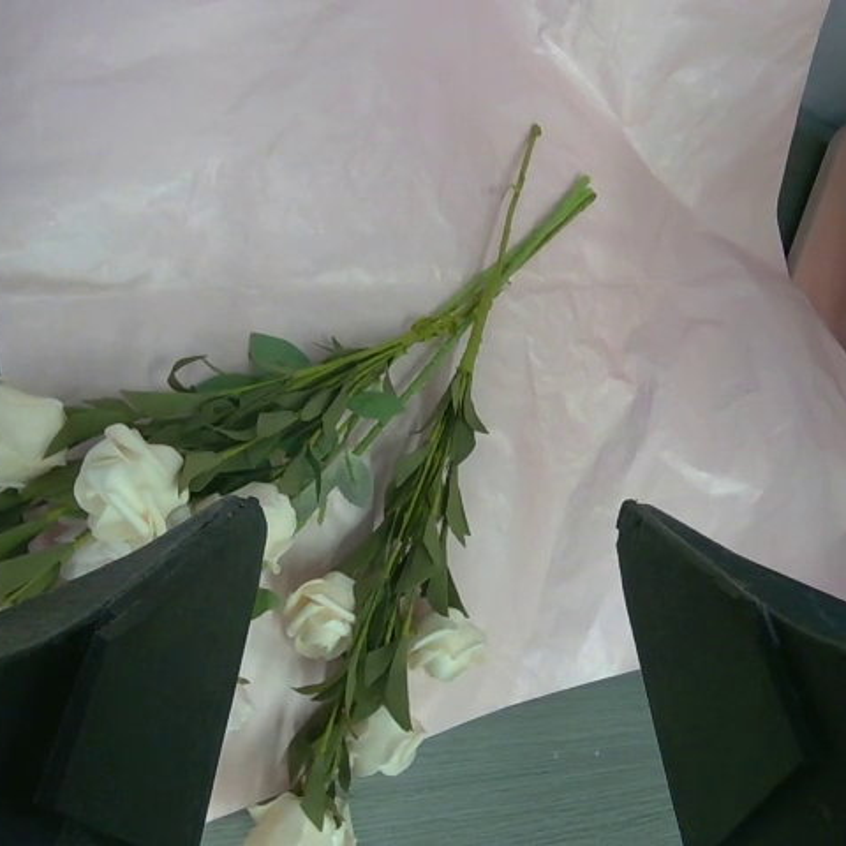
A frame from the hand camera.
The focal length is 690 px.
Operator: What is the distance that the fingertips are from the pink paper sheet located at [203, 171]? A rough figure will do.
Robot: I estimate 29 centimetres.
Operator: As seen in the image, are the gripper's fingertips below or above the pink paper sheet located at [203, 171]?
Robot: The gripper's fingertips appear below the pink paper sheet located at [203, 171] in the image.
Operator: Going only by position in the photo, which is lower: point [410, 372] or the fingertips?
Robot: In the photo, the fingertips appear lower than point [410, 372].
